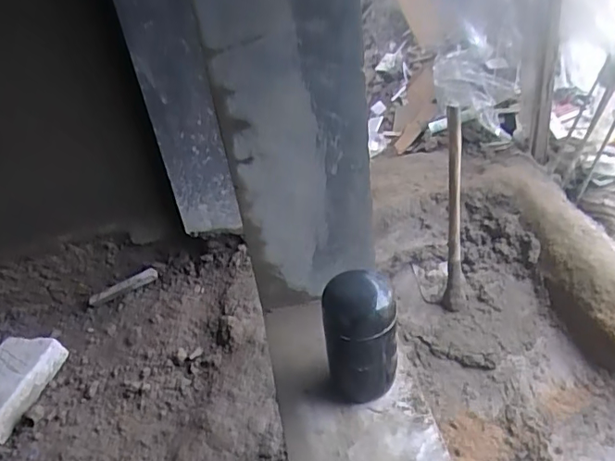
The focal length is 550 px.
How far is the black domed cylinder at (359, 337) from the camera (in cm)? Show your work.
Opposite edges: (356, 269), (368, 402)
True size ≈ 12.7 cm
Apparent size = √((368 − 356)² + (402 − 269)²) = 134 px
Distance from the camera = focal length × true size / apparent size = 550 × 12.7 / 134 = 52.1 cm
